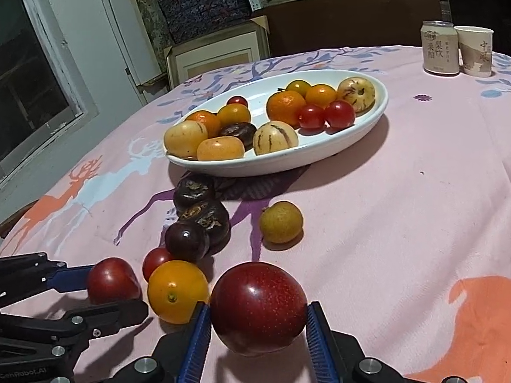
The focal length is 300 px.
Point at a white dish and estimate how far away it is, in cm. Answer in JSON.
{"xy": [373, 119], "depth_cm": 22.2}
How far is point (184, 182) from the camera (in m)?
0.26
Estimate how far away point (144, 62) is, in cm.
140.6
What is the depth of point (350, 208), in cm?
20.7
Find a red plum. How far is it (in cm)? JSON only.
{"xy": [259, 314], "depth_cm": 10.5}
